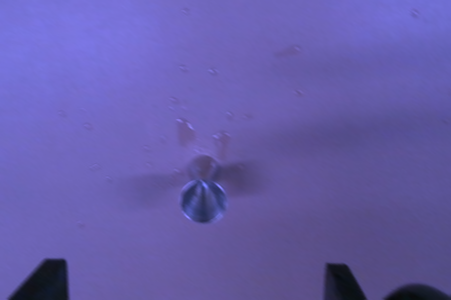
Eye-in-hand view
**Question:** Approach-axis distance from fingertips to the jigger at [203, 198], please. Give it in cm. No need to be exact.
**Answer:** Around 29 cm

